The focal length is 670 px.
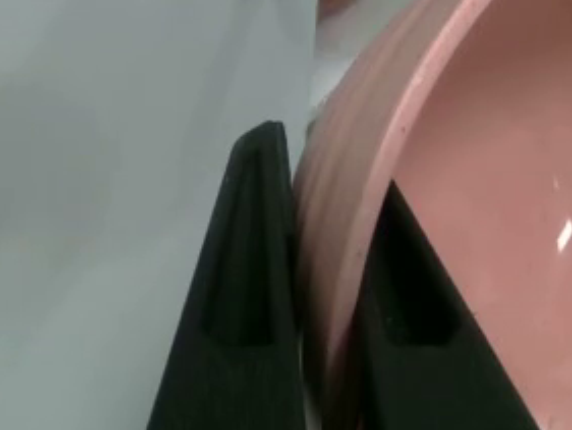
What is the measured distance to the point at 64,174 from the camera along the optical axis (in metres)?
0.20

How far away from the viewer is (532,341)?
16.6 centimetres

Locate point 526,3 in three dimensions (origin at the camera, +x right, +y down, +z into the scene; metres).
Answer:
(0.045, -0.039, 0.125)

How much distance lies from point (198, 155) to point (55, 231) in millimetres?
66

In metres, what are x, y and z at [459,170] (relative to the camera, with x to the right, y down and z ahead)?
(0.038, -0.010, 0.149)

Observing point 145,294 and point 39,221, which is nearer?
point 39,221

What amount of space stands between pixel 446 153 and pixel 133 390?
0.785ft

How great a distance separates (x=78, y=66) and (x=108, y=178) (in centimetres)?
4.9

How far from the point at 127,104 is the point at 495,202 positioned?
0.12 metres

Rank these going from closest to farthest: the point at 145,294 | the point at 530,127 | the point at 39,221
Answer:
1. the point at 530,127
2. the point at 39,221
3. the point at 145,294

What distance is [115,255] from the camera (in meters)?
0.25

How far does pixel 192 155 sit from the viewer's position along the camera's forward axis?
257 mm

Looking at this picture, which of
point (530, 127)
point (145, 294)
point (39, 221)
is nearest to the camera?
point (530, 127)

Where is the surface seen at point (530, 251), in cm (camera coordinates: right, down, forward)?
(5.8, 0.9, 16.2)

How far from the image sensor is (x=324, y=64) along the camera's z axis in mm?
457

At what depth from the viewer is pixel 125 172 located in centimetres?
22.7

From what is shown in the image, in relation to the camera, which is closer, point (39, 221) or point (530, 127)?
point (530, 127)

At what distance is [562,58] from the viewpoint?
0.464 feet

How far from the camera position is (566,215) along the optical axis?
0.533ft

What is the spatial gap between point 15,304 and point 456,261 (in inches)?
5.70

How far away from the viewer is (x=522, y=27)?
0.431ft

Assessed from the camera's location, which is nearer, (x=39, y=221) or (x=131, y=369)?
(x=39, y=221)

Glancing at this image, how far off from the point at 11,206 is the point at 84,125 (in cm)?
3.2
